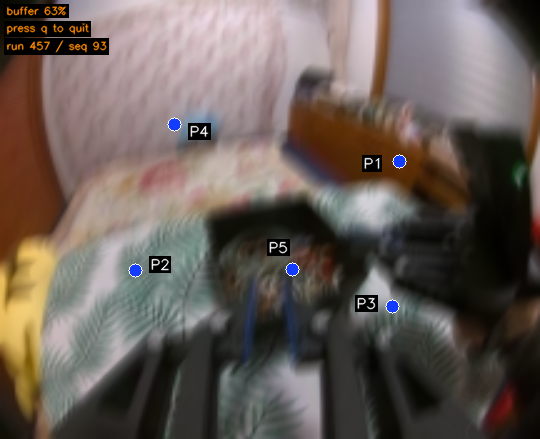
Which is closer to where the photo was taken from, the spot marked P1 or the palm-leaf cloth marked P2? palm-leaf cloth marked P2
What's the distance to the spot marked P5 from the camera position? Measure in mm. 214
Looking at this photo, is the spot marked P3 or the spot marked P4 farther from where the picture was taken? spot marked P4
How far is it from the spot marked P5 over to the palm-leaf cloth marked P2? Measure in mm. 192
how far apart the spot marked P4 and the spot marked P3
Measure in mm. 2039
